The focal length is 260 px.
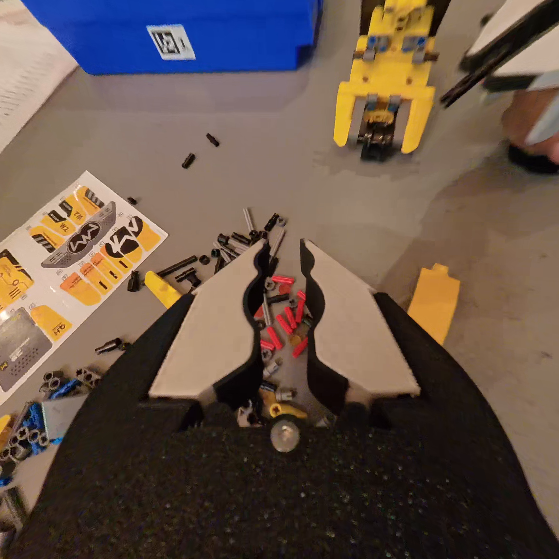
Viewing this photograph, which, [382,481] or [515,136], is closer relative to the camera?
[382,481]

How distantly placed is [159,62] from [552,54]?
353mm

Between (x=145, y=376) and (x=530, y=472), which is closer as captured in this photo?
(x=145, y=376)

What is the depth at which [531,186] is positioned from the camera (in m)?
0.194

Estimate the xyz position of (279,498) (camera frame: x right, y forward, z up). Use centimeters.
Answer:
(0.0, 4.5, -3.6)

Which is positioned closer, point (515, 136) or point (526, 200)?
point (515, 136)

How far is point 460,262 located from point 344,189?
0.104 metres

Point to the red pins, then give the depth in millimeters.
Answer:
(285, 323), 181 millimeters

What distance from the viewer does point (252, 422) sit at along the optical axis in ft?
0.539

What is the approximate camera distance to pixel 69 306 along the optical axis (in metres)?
0.214

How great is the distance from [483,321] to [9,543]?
0.316 m

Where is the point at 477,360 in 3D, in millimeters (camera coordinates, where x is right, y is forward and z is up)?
(123, 161, -50)

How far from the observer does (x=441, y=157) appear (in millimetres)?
214

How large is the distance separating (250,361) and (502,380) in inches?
6.66

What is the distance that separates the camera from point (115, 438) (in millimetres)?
57

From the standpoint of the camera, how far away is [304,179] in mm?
225

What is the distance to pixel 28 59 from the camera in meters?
0.344

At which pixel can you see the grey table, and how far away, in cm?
(312,187), 22.1 cm

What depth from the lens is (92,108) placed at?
11.67 inches
